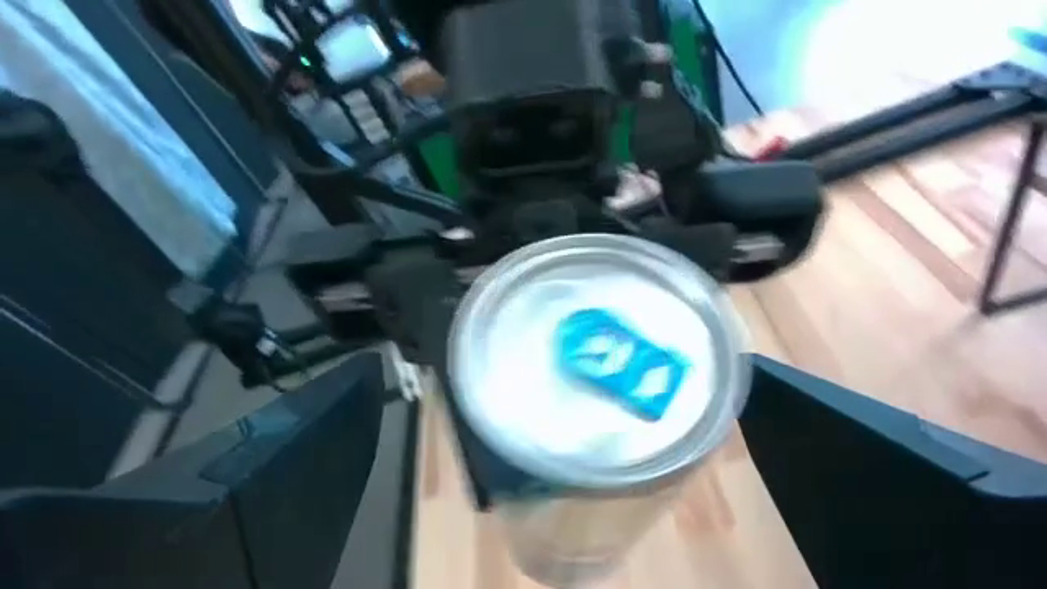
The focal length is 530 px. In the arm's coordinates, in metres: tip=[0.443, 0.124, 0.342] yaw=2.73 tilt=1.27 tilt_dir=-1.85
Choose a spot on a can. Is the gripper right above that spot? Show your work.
Can: at (606, 452)
Where the gripper would land: (571, 383)
Gap right in the picture ≈ 0.006 m
Gap up in the picture ≈ -0.019 m
Picture right, in the arm's axes = (cos(yaw), sin(yaw)) = (cos(2.73), sin(2.73)) = (-0.916, 0.400)
Picture up, in the arm's axes = (-sin(yaw), cos(yaw)) = (-0.400, -0.916)
Move = gap right · picture right + gap up · picture up = 0.006 · (-0.916, 0.400) + (-0.019) · (-0.400, -0.916) = (0.002, 0.020) m
New position = tip + move = (0.443, 0.124) + (0.002, 0.020) = (0.445, 0.144) m
Distance to move = √(0.002² + 0.020²) = 0.02010 m
Lined up (within 0.02 m)? 0.02010 ≥ 0.02, so no
